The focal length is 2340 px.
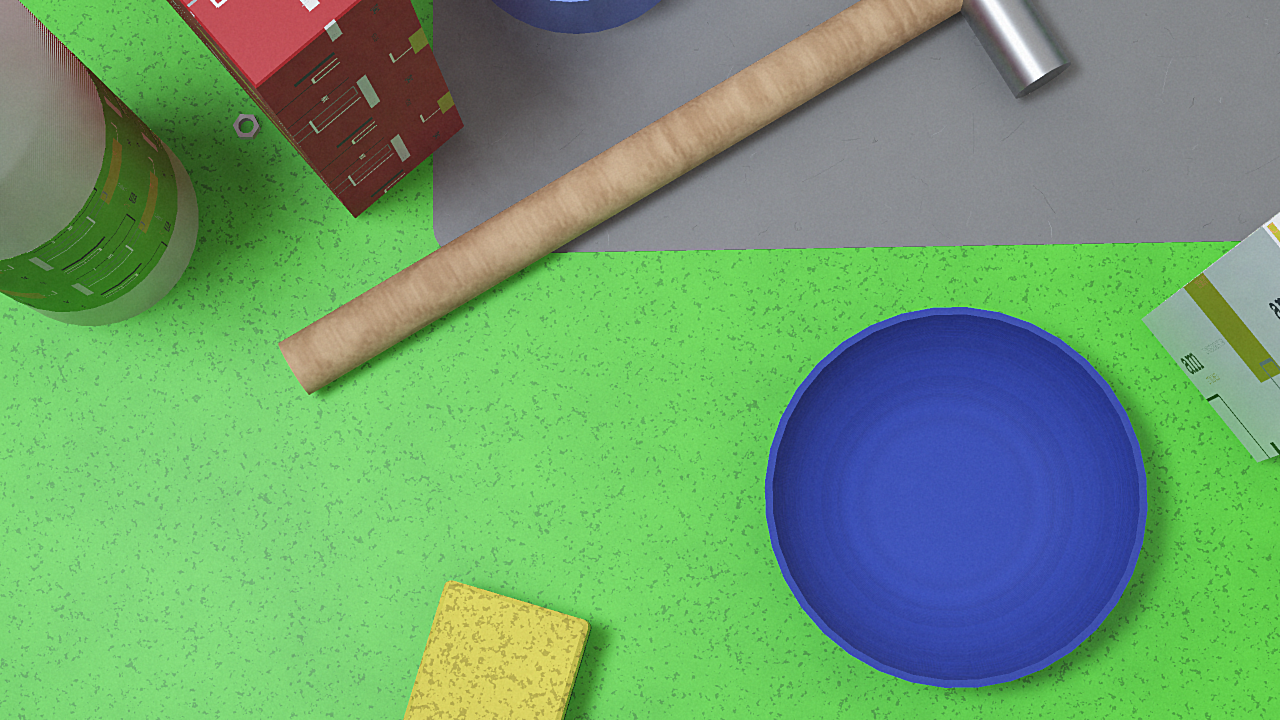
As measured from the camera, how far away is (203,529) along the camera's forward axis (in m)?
0.956

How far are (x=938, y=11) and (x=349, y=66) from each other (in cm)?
27.4

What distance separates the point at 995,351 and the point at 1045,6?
152mm

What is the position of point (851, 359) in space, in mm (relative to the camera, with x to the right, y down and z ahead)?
(84, 0, 929)

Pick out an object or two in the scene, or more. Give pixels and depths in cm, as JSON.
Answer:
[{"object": "nut", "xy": [241, 121], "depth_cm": 97.5}]

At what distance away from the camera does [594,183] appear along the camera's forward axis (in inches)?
37.17

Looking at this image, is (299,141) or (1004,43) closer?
(299,141)

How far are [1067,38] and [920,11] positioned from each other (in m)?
0.068

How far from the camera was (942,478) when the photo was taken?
0.948 metres

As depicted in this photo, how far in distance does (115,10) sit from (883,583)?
0.400 meters

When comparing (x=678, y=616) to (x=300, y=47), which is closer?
(x=300, y=47)

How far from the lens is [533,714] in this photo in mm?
912

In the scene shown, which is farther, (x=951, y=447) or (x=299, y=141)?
(x=951, y=447)

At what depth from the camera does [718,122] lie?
3.106ft

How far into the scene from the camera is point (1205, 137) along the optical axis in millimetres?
967

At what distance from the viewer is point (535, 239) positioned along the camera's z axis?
944 millimetres

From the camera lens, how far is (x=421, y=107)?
2.968 ft

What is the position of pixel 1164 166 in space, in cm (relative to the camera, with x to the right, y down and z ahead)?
(21.7, -8.0, 96.6)
